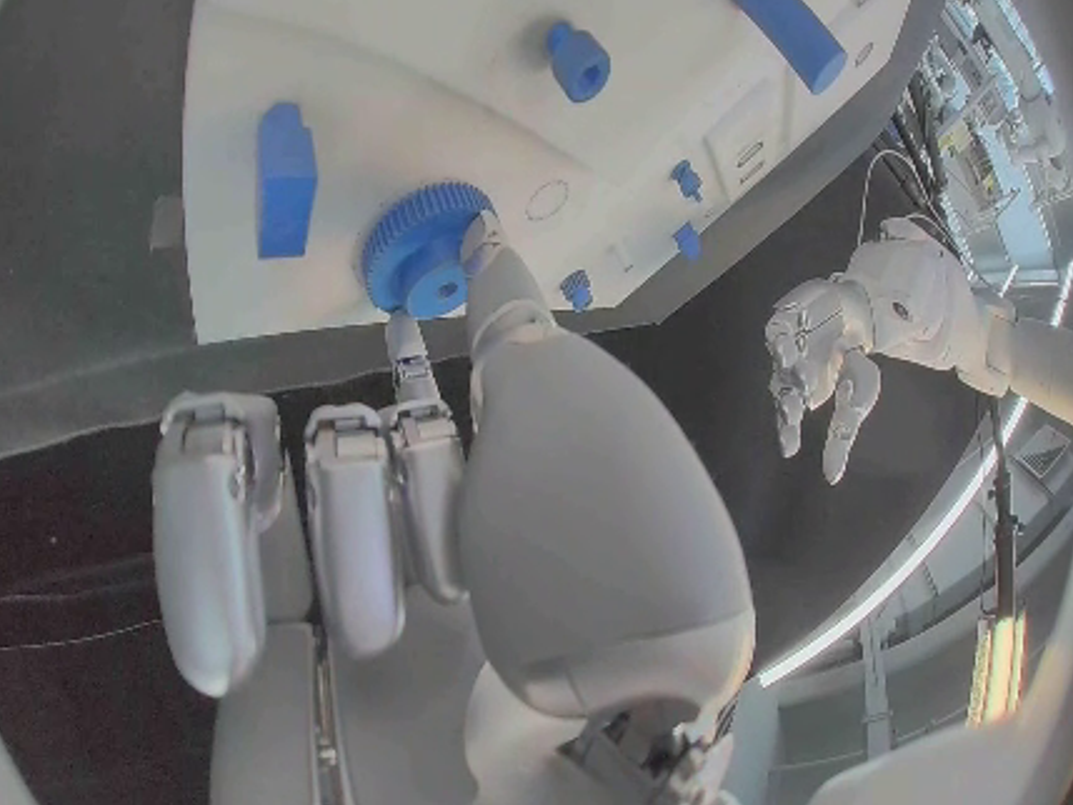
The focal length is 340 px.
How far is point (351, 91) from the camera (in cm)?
7.0
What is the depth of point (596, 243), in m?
0.22
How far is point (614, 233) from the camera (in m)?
0.22
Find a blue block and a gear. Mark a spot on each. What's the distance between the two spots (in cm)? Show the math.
Blue block: pixel (286, 176), depth ≈ 5.6 cm
Gear: pixel (421, 246), depth ≈ 11.6 cm
Offset across the image ≈ 1.6 cm
Depth offset = 11.6 - 5.6 = 6.0 cm
Straight-line distance = √(offset across the image² + depth offset²) = √(1.6² + 6.0²) = 6.2 cm
